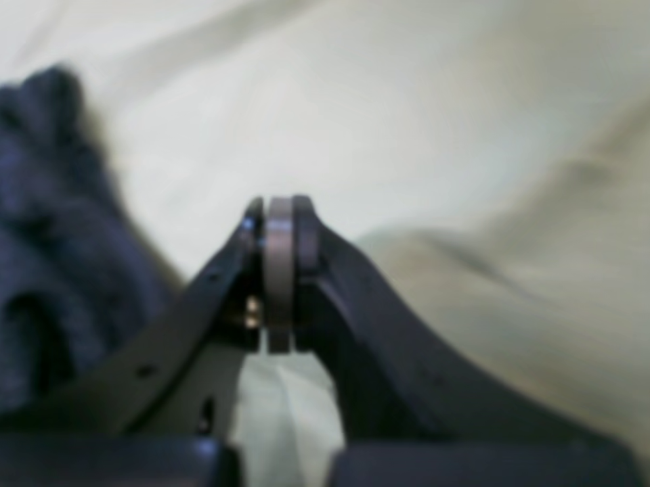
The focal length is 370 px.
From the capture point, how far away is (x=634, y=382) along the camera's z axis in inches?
5.16

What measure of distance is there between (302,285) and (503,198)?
0.352ft

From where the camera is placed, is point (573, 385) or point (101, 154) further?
point (101, 154)

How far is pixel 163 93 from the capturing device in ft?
0.691

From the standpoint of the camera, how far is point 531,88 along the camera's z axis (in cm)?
17.3

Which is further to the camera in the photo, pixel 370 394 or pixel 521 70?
pixel 521 70

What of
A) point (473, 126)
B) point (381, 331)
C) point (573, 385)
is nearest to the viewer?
point (381, 331)

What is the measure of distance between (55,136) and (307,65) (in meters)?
0.157

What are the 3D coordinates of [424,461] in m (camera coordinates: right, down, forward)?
(0.010, 0.022, 0.038)

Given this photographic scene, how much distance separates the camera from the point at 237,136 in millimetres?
190

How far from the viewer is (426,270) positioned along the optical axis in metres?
0.153

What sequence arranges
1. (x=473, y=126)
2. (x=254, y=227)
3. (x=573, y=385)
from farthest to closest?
1. (x=473, y=126)
2. (x=573, y=385)
3. (x=254, y=227)

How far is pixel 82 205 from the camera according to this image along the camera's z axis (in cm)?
18.6

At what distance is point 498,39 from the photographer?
18.4 cm

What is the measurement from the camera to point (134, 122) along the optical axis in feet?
0.686

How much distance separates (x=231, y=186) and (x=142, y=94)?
0.311 feet

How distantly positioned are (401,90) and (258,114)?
0.237 ft

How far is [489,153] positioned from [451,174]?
18 millimetres

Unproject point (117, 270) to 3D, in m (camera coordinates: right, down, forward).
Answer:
(-0.103, 0.013, 0.174)

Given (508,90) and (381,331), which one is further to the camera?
(508,90)

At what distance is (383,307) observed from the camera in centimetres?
7.2

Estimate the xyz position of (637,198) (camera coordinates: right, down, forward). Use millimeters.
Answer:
(116, -17, 151)

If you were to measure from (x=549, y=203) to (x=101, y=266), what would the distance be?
202mm
